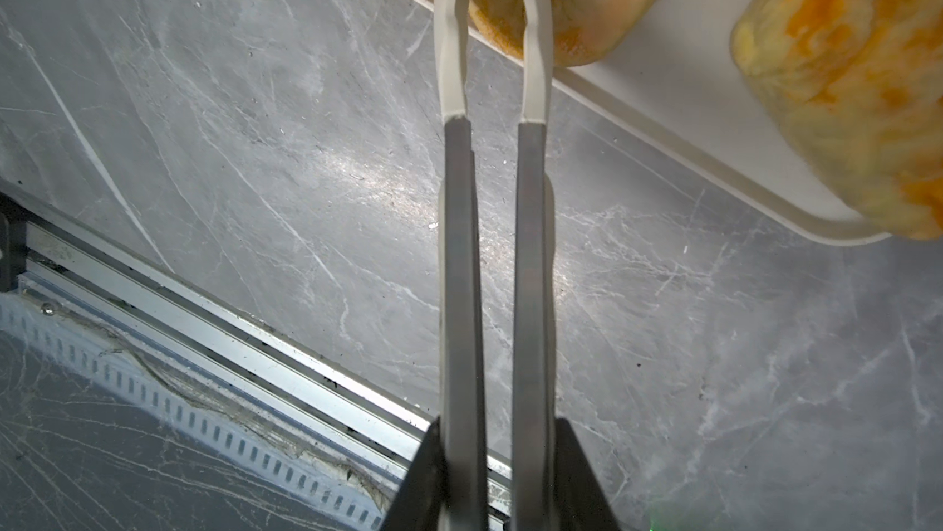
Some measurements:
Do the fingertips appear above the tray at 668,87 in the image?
no
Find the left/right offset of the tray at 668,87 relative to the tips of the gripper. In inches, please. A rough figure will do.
right: 3 in
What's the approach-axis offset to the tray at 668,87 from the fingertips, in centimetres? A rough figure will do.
12 cm
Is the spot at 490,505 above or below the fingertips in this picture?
below
